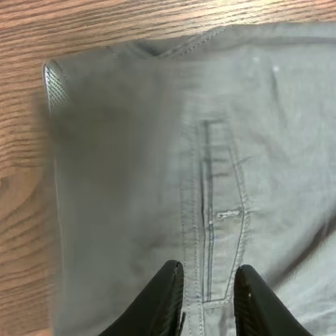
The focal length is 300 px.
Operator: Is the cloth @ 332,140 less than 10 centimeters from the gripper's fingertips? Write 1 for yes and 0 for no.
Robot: 0
